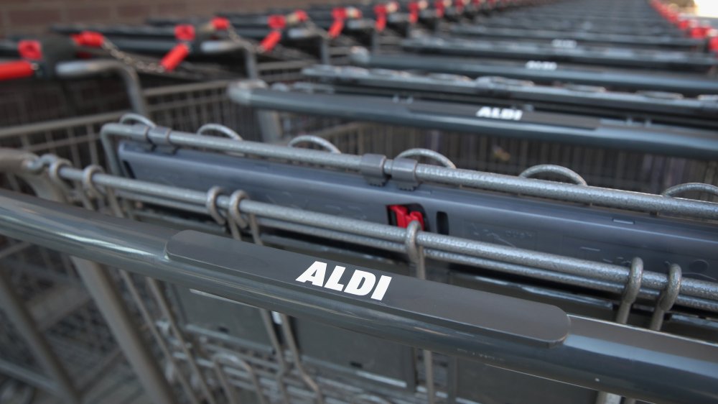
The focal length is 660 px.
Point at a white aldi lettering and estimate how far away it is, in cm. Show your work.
Position in the image: (352, 285)
Edge pixels: (300, 274), (388, 288)
Size in the image = √((388 − 300)² + (288 − 274)²) = 89 px
Real size ≈ 5.3 cm
Distance from the camera = focal length × real size ÷ size in the image = 660 × 5.3 ÷ 89 = 39.3 cm
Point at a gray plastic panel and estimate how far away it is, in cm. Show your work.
Position in the image: (380, 290)
Edge pixels: (168, 241), (567, 331)
Size in the image = √((567 − 168)² + (331 − 241)²) = 409 px
Real size ≈ 23.8 cm
Distance from the camera = focal length × real size ÷ size in the image = 660 × 23.8 ÷ 409 = 38.4 cm
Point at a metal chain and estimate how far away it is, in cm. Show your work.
Position in the image: (131, 59)
Edge pixels: (102, 45), (164, 72)
Size in the image = √((164 − 102)² + (72 − 45)²) = 68 px
Real size ≈ 11.7 cm
Distance from the camera = focal length × real size ÷ size in the image = 660 × 11.7 ÷ 68 = 113.6 cm
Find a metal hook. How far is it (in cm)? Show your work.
Position in the image: (553, 171)
Edge pixels: (524, 170), (585, 180)
Size in the image = √((585 − 524)² + (180 − 170)²) = 62 px
Real size ≈ 4.5 cm
Distance from the camera = focal length × real size ÷ size in the image = 660 × 4.5 ÷ 62 = 47.9 cm
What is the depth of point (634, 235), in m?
0.413
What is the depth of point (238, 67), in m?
1.375
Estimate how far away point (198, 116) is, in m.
1.235
